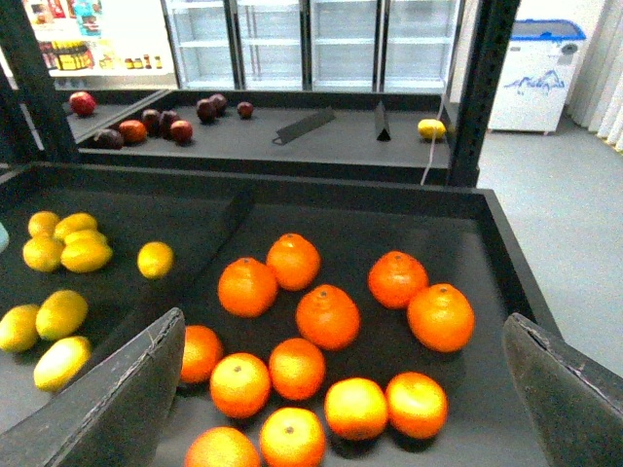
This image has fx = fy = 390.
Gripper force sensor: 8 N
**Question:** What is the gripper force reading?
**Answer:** 8 N

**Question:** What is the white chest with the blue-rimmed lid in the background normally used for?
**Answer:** It looks like a chest freezer, which is normally used to keep food frozen.

**Question:** Check: the black post at (473, 89) nearer than 100 cm to camera? Answer yes or no.
**Answer:** Yes.

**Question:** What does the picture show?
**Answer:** A gripper's two dark, ridged fingers reach towards a black produce display with orange and yellow fruit, with more shelves and a white chest behind it.

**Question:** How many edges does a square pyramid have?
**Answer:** Eight edges.

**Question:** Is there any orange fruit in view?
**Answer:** Yes, several pieces.

